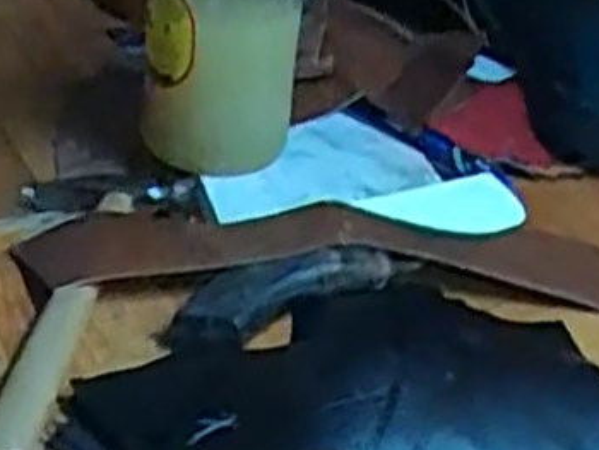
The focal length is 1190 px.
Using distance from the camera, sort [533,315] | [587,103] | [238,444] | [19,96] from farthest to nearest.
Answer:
[19,96], [587,103], [533,315], [238,444]

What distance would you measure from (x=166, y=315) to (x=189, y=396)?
77 millimetres

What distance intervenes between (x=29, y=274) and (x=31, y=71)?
31.8cm

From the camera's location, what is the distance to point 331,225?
0.670 m

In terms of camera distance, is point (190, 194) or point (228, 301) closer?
point (228, 301)

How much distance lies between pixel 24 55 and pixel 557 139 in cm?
42.9

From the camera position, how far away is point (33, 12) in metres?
0.954

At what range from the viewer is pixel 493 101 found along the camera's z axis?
0.927 m

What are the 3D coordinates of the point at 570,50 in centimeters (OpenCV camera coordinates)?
(18.4, -11.9, 82.1)

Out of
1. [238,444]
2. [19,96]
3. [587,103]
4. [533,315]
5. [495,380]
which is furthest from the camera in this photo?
[19,96]

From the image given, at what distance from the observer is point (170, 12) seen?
693 millimetres

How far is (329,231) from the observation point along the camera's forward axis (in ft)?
2.171

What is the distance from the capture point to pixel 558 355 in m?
0.628

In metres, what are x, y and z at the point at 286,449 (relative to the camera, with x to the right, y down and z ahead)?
(-0.006, 0.095, 0.507)

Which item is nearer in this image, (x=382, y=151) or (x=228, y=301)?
(x=228, y=301)

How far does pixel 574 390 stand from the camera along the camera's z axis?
23.27 inches

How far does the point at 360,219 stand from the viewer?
0.676 metres

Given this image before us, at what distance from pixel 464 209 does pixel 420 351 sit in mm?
172

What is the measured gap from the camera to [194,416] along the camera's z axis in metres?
0.533

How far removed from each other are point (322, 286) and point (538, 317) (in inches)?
4.86

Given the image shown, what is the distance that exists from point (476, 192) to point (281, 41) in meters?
0.154

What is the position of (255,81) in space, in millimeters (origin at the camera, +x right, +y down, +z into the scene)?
(-27, -89, 733)

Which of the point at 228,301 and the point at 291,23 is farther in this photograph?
the point at 291,23
